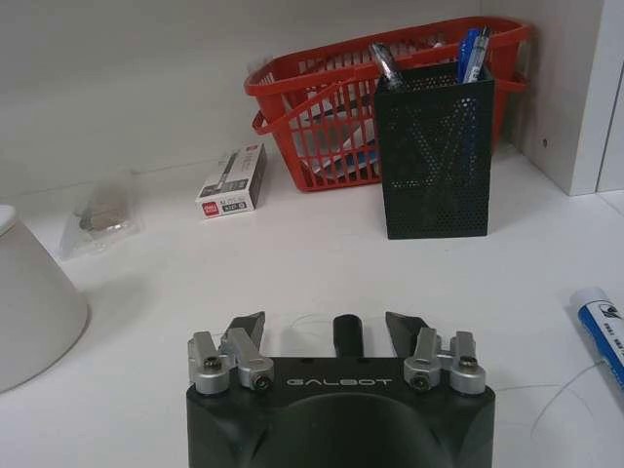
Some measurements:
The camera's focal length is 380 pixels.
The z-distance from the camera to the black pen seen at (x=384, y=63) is 29 centimeters.
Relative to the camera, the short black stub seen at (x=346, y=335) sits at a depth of 21 centimeters.
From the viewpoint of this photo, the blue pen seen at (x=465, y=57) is 26 centimeters away.
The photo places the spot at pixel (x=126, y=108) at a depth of 53 centimeters.
